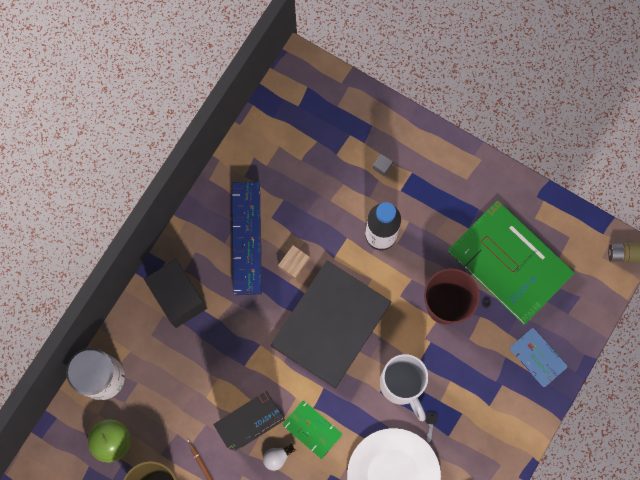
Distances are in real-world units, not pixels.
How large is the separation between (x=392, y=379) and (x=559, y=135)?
1104 millimetres

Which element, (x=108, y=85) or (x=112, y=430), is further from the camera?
(x=108, y=85)

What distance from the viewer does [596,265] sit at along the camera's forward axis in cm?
193.0

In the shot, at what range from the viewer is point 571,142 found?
276.4cm

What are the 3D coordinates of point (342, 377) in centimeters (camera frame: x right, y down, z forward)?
(3.7, 22.5, 187.5)

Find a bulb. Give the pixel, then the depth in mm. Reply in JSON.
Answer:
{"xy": [277, 457], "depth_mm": 1833}

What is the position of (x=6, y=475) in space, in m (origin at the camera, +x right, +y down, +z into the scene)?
(-0.510, 0.383, 1.863)

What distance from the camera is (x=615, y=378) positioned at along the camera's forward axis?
2.646 m

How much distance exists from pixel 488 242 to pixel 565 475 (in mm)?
902

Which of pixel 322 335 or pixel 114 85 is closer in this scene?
pixel 322 335

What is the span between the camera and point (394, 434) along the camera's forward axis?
185.8 centimetres

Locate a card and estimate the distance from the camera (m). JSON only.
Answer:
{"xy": [312, 429], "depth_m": 1.875}

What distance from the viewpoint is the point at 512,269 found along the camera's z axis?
6.282 ft

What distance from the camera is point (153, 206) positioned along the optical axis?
1.808 m

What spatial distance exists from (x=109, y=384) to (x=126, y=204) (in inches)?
39.66

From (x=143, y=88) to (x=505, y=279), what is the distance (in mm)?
1236

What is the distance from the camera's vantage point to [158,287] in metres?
1.853

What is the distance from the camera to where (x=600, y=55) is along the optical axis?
281.0 cm

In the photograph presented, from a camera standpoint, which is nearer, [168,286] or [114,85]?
[168,286]
